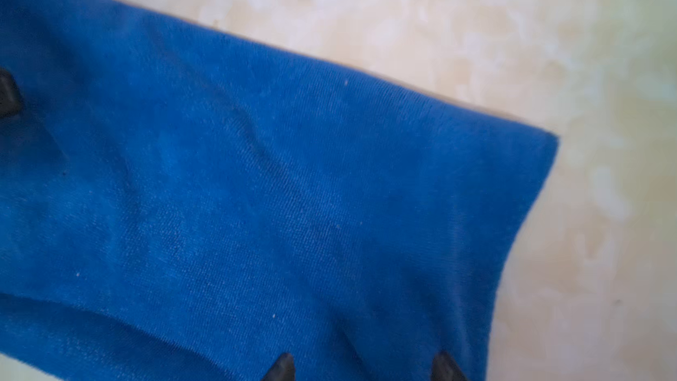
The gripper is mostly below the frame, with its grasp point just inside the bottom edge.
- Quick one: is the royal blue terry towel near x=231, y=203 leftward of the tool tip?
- yes
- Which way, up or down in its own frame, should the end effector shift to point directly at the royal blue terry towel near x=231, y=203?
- It's up in the gripper's frame.
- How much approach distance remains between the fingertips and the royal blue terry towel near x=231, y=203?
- 62 mm ahead.
